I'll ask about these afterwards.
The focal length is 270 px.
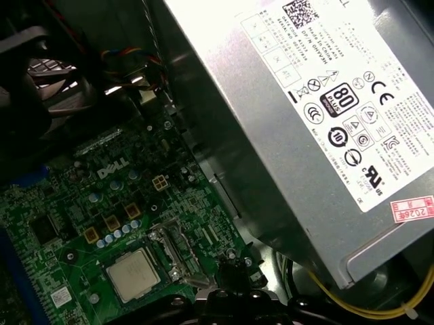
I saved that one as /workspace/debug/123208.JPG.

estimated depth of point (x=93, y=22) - 5.4 inches
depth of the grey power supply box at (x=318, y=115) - 3.5 inches
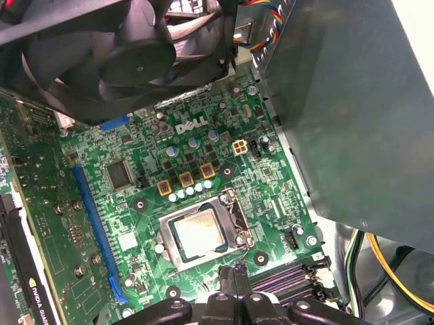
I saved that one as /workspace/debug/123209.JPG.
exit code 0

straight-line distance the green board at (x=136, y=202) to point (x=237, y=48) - 5.6 inches
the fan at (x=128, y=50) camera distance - 4.3 inches
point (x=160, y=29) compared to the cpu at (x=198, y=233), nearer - point (x=160, y=29)
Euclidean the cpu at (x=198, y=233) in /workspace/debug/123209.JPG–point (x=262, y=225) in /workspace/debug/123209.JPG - 2.1 inches
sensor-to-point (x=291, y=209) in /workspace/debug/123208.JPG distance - 3.3 inches
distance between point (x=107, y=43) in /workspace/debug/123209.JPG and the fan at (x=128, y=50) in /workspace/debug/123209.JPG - 0.3 inches
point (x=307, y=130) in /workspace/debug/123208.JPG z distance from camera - 3.5 inches
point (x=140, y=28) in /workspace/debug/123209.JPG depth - 4.3 inches
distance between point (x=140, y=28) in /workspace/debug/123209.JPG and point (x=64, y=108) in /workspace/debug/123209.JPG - 2.3 inches
